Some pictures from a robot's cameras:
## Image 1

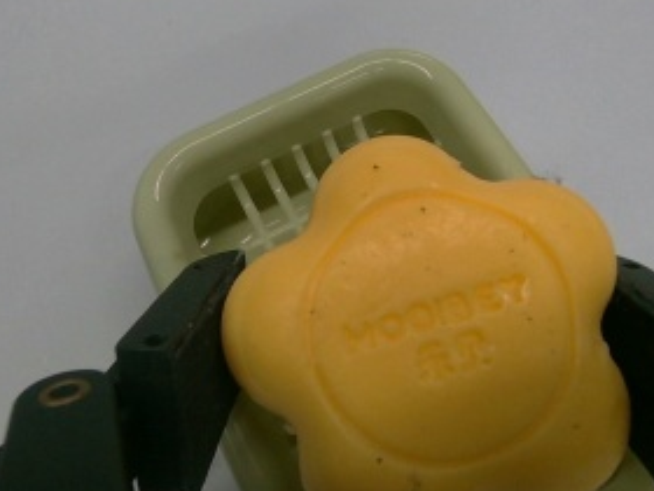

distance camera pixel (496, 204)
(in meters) 0.069
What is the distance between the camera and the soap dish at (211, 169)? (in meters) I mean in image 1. 0.123
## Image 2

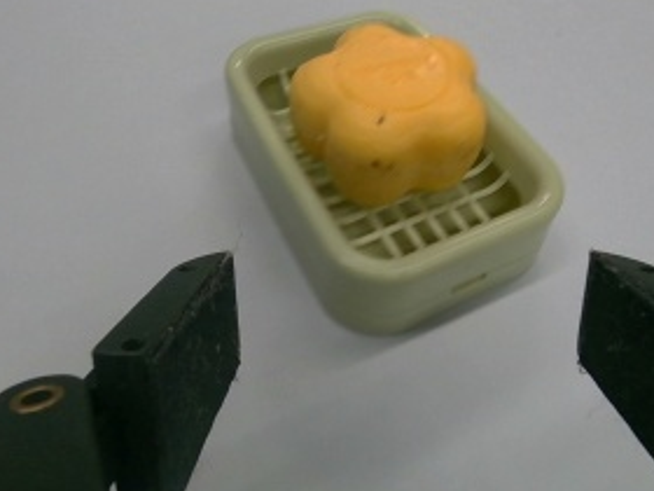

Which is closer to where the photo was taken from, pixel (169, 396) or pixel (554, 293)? pixel (169, 396)
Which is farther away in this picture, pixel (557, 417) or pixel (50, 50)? pixel (50, 50)
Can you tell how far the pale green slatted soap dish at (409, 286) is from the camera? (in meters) 0.147
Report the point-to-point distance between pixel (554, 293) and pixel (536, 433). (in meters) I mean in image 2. 0.051
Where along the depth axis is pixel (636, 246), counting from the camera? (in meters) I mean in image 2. 0.184
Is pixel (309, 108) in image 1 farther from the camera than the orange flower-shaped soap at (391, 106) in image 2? nope
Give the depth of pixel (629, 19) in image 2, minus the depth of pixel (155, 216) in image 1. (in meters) 0.158
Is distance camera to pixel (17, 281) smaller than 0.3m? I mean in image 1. yep
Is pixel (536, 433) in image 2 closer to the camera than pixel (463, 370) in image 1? nope
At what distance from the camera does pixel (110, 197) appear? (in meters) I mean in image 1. 0.151
